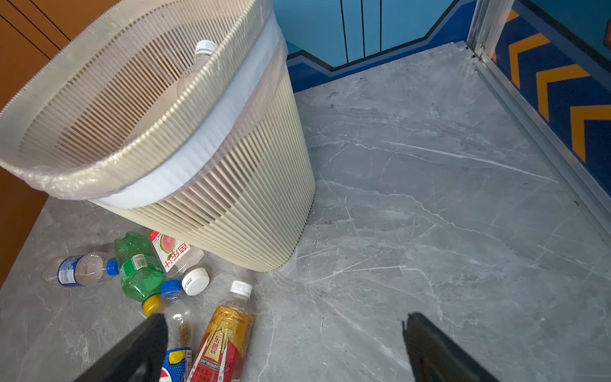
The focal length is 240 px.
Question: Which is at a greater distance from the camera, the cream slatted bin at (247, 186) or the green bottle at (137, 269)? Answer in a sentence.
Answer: The green bottle, it's more distant.

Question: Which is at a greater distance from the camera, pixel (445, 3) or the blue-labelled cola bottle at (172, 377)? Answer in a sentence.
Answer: Pixel (445, 3), it's more distant.

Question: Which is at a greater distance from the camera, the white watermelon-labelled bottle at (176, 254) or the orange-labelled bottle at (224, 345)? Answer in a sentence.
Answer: The white watermelon-labelled bottle, it's more distant.

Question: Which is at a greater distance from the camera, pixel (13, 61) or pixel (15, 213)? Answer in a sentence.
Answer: Pixel (15, 213), it's more distant.

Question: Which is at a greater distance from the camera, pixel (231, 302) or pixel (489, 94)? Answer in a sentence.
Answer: Pixel (489, 94), it's more distant.

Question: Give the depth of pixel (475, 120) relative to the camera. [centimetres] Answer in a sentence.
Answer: Pixel (475, 120) sits about 43.0 cm away.

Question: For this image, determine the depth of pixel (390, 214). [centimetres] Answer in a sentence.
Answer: I'd estimate 38.8 cm.

